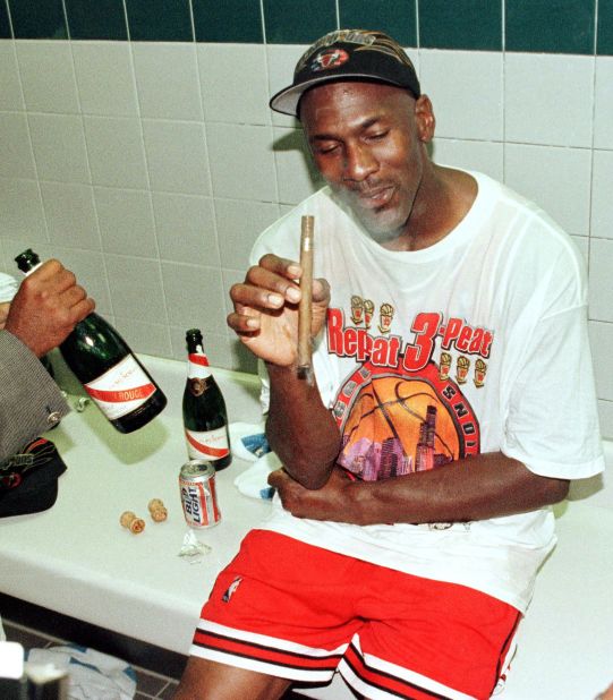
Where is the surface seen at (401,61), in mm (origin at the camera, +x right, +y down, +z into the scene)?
(150, -453, 1529)

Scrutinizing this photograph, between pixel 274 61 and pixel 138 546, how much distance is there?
1067mm

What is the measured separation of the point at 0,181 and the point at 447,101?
1.30 meters

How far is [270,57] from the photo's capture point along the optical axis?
6.85ft

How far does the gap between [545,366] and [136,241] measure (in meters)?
1.29

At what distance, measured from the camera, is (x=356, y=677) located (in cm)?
156

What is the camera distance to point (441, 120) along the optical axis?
76.8 inches

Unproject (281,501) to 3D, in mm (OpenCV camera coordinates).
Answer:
(-45, 276, 1771)

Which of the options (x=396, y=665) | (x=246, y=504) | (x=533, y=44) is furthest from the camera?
(x=246, y=504)

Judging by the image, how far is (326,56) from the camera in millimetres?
1507

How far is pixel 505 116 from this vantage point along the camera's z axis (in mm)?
1884

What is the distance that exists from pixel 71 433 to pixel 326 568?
3.57ft

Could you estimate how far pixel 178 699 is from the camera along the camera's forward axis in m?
1.52

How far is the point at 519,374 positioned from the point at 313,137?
0.50m

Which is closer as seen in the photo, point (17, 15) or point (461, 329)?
point (461, 329)

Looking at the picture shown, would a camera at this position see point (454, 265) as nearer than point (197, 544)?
Yes

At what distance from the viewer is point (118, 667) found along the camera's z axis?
7.15 feet

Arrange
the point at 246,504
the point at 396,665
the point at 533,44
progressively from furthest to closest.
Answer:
the point at 246,504, the point at 533,44, the point at 396,665

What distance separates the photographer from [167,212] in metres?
2.40

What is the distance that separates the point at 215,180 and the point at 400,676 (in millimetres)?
1258

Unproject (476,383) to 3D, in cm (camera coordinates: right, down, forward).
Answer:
(29, 6, 163)

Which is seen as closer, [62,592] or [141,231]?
[62,592]

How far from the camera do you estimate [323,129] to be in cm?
152
